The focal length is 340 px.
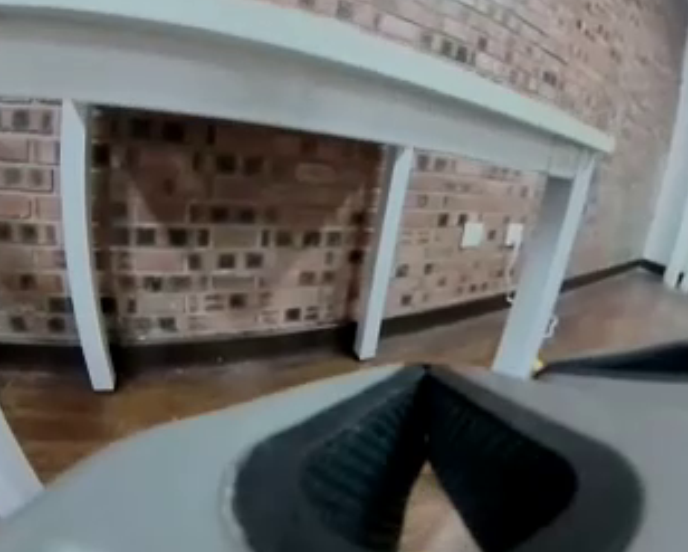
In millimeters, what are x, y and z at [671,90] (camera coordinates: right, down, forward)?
(2210, -1171, 1386)

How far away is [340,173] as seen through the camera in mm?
804

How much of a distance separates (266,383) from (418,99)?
2.611 feet

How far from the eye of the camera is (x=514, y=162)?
12.15 inches

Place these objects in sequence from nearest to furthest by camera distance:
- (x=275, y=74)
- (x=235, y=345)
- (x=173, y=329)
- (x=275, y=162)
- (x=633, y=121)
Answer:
(x=275, y=74) < (x=275, y=162) < (x=173, y=329) < (x=235, y=345) < (x=633, y=121)

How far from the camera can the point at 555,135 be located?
0.306 m

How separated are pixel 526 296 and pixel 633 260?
2352 mm

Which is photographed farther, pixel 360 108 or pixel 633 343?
pixel 633 343

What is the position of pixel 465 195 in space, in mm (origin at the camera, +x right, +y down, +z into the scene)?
(385, -250, 998)

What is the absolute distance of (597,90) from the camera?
1.071 meters

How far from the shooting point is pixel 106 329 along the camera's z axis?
75.2cm

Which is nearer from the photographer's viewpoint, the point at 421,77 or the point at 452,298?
the point at 421,77

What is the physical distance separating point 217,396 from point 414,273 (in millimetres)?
641

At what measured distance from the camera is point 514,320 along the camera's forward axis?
0.517 m

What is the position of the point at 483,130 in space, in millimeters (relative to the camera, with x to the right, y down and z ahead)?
(127, -132, 271)

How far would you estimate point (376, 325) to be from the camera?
3.115 ft

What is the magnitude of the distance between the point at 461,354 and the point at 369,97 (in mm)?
995

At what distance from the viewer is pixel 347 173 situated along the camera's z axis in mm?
811

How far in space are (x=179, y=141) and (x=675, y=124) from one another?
9.995ft

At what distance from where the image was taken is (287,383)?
879mm

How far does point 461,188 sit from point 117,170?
2.981ft

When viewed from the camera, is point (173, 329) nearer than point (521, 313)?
No

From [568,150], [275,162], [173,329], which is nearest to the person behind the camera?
[568,150]
